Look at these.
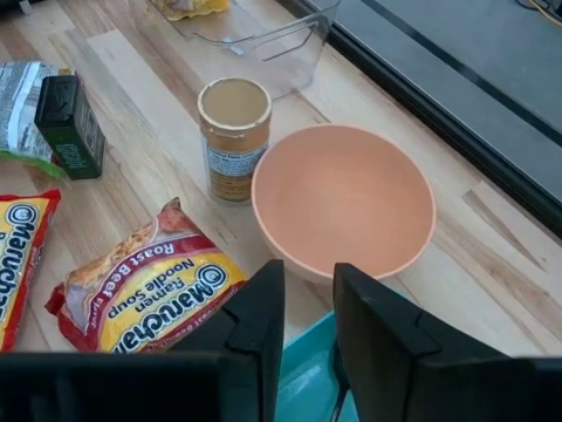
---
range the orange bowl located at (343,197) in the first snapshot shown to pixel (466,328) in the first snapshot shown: 6.3 in.
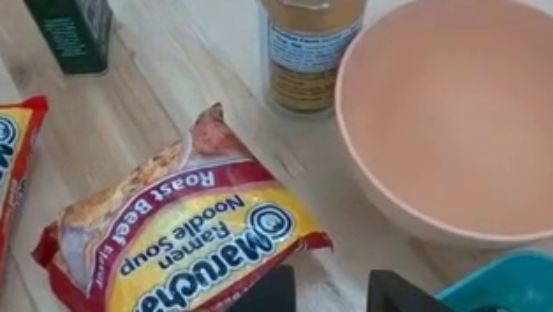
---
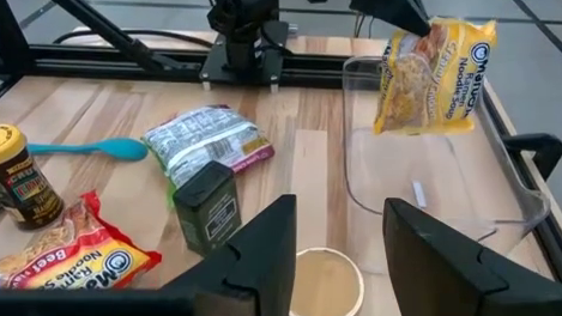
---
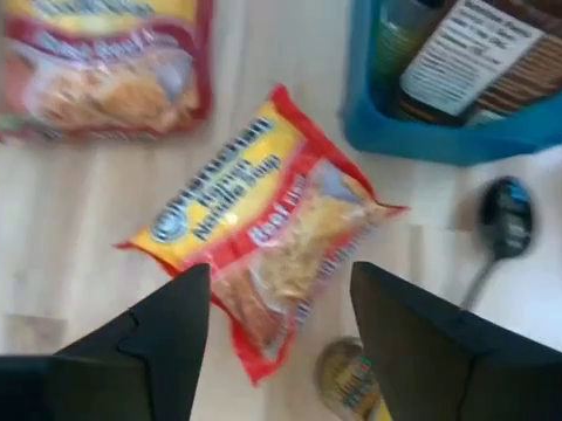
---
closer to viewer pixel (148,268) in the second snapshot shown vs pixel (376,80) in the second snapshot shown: Pixel (148,268) in the second snapshot shown.
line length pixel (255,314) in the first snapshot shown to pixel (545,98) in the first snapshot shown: 91.4 in.
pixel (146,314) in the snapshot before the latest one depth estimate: 1.4 in.
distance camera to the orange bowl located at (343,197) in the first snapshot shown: 14.6 in.
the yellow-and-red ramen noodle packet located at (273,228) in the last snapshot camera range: 8.5 in.
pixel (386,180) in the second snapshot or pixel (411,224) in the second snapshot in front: Pixel (411,224) in the second snapshot.
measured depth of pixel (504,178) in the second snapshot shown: 13.1 in.
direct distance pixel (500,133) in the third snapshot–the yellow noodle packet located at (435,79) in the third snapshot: 8.6 in.
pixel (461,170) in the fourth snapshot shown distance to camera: 11.3 in.
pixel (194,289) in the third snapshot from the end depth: 10.2 in.
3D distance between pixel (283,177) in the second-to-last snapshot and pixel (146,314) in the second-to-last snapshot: 17.7 in.
